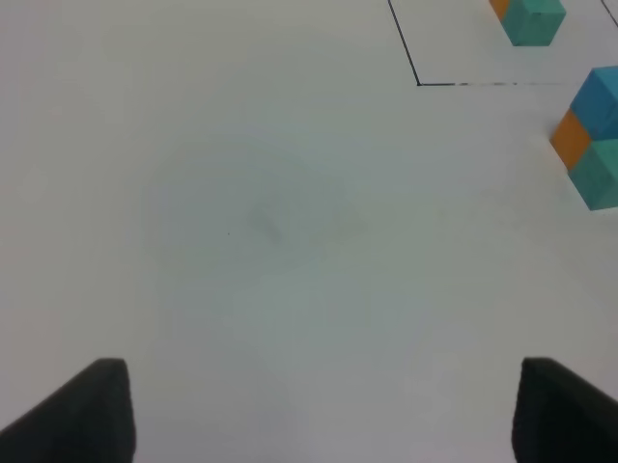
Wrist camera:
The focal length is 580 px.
Question: how much to nudge the hand left or right for the blue cube seen at (595, 103)
Answer in a sentence.
Answer: The lateral move that lines the hand up with the blue cube seen at (595, 103) is 21.2 cm to the right.

Question: By how much should the gripper move forward to bring its tips level with the blue cube seen at (595, 103)? Answer in a sentence.
Answer: The approach depth from the fingertips to the blue cube seen at (595, 103) is about 35.0 cm.

